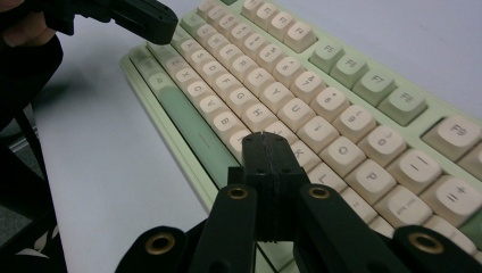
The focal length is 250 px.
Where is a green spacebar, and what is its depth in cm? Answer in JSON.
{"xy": [212, 151], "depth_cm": 15.1}
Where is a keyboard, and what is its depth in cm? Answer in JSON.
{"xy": [251, 73], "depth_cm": 17.5}
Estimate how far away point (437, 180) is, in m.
0.117
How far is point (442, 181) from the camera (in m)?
0.114
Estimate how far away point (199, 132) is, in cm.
16.0
